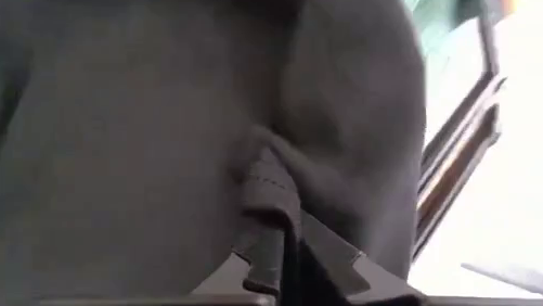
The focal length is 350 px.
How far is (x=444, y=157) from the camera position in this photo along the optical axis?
1.262ft

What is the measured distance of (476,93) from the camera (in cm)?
42.4

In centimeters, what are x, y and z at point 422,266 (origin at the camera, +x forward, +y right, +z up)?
(38.3, 16.2, -12.2)

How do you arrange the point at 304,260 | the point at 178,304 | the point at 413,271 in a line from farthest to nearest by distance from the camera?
the point at 413,271
the point at 304,260
the point at 178,304

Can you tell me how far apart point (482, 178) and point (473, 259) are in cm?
10.6

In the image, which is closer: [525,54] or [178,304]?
[178,304]

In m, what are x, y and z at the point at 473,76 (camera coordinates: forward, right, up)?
(0.422, 0.233, 0.088)

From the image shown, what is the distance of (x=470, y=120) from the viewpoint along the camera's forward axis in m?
0.418

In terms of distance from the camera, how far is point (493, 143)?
46.1 centimetres

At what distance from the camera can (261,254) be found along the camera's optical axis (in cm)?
7.3

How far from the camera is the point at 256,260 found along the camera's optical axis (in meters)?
0.070

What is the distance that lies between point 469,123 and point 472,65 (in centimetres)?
6.6

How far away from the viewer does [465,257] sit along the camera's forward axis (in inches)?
17.72

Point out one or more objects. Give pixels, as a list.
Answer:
- black garment [268, 179]

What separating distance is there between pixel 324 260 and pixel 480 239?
488 millimetres

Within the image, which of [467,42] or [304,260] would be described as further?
[467,42]

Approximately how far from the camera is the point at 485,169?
461mm

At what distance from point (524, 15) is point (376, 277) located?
0.565m
